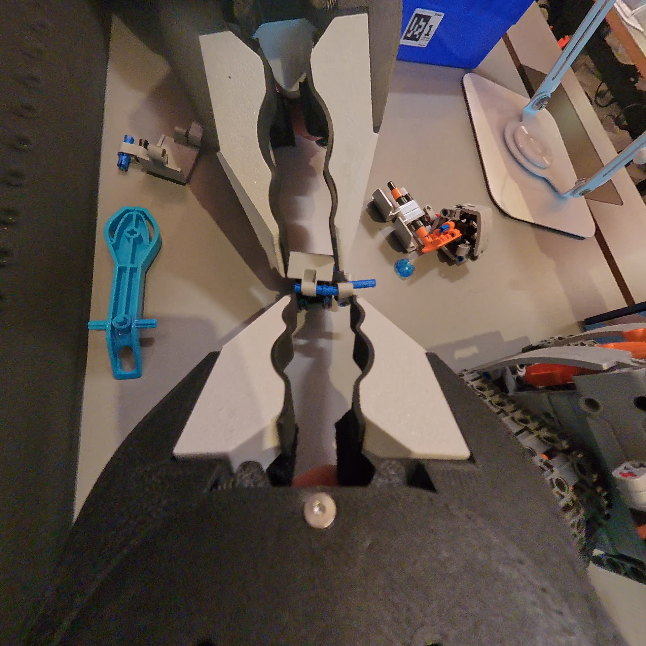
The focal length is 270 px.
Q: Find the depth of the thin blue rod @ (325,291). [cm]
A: Close to 15 centimeters.
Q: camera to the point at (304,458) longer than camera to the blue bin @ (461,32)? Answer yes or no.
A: No
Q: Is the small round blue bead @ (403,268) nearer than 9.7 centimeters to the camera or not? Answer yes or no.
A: No
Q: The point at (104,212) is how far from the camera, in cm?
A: Depth: 16 centimeters.
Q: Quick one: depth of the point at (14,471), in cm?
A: That's 10 centimeters.
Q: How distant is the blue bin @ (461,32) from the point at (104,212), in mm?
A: 414 millimeters
